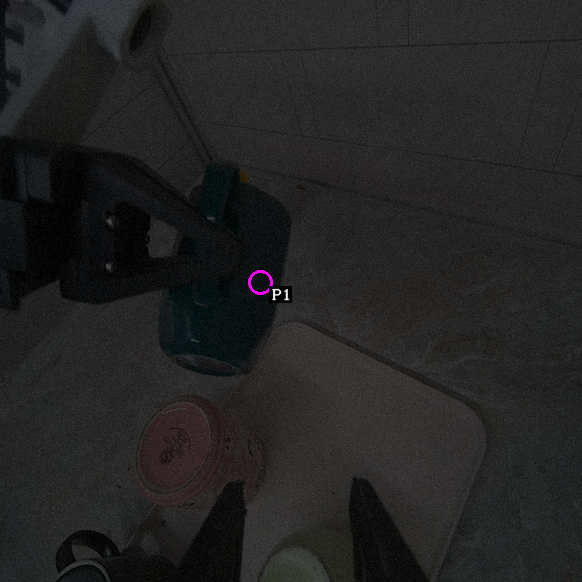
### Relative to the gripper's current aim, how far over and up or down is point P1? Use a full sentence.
In the plane perpendicular to the gripper's axis, the tool must move to align with point P1 by 0.8 inches to the left and 0.4 inches up.

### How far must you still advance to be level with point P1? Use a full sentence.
The fingertips would draw level with point P1 after a forward move of 5.2 inches.

